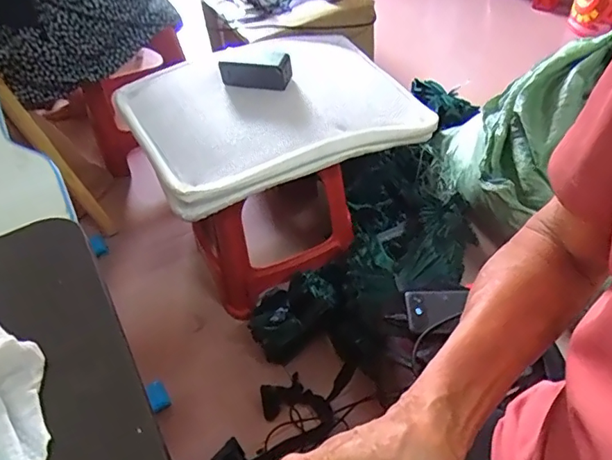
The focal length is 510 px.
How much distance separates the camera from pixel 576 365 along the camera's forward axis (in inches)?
10.99

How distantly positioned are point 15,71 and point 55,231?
1.02 m

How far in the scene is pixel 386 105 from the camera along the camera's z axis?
976mm

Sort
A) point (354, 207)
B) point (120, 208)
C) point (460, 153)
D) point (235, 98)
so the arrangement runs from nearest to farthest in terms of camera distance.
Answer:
point (235, 98) → point (354, 207) → point (460, 153) → point (120, 208)

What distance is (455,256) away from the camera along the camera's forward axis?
1140 mm

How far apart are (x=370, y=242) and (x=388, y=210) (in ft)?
1.07

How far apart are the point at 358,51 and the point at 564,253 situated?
86.5cm

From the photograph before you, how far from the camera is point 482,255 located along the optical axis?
122.3cm

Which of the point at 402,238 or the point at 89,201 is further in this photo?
the point at 89,201

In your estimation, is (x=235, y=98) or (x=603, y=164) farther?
(x=235, y=98)

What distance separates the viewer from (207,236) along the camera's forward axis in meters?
1.14

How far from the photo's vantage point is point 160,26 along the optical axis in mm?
1329

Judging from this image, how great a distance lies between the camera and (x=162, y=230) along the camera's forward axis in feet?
4.72

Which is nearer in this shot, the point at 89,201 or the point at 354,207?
the point at 354,207

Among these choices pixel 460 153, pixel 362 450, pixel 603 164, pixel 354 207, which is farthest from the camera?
pixel 460 153

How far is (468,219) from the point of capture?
115.2 cm

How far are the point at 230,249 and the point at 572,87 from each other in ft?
2.58

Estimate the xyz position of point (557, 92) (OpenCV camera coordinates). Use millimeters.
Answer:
(522, -284, 1058)

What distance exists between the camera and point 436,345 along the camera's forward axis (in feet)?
2.35

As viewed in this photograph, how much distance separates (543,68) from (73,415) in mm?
1103

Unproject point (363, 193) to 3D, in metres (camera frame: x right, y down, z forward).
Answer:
(0.143, -0.090, 1.258)

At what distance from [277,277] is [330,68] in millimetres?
455

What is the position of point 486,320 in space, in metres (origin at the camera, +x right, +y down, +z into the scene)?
(0.114, 0.057, 0.323)
